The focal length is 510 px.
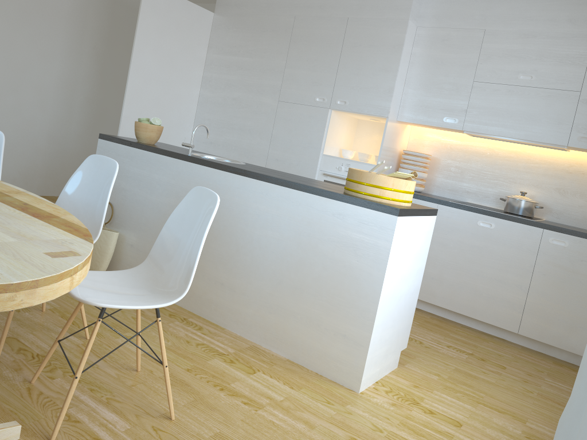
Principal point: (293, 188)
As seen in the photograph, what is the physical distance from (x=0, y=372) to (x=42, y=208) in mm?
741

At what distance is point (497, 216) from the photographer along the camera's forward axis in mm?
3910

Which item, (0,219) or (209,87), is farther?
(209,87)

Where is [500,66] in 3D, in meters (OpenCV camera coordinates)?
(1.68, -0.99, 4.13)

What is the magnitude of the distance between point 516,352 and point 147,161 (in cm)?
295

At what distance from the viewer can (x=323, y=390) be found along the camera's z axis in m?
2.49

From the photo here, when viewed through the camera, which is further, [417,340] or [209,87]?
[209,87]

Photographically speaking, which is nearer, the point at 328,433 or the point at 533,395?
the point at 328,433

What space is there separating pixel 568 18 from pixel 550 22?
0.12 m

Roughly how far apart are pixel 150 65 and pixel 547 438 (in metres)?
4.45

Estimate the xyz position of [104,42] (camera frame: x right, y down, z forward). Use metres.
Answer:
(-2.27, -1.75, 6.09)

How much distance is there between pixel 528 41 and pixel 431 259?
1.91 metres

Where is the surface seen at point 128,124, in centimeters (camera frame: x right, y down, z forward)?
(-163, -63, 500)

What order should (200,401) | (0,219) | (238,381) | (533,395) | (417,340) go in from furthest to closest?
(417,340), (533,395), (238,381), (200,401), (0,219)

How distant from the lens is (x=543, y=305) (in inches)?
146

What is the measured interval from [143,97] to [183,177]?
2144 millimetres

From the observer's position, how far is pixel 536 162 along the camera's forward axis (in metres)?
4.31

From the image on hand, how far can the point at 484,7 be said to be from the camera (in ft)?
13.8

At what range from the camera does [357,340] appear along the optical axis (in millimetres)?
2550

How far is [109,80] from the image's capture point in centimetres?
626

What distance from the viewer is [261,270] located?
289 centimetres

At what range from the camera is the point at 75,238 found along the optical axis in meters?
1.60

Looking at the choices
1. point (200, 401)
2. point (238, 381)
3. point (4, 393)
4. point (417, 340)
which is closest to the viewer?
point (4, 393)
